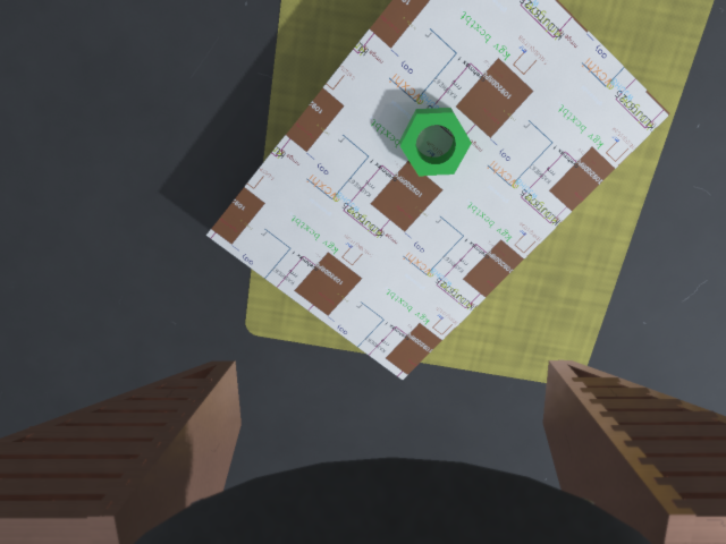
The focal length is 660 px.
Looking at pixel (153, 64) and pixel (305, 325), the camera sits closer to pixel (153, 64).
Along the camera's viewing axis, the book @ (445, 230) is 14.6 inches out.
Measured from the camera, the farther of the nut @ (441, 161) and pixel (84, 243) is pixel (84, 243).
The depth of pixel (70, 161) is 15.8 inches.
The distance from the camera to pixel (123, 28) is 14.6 inches.
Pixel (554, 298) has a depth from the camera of 16.6 inches.
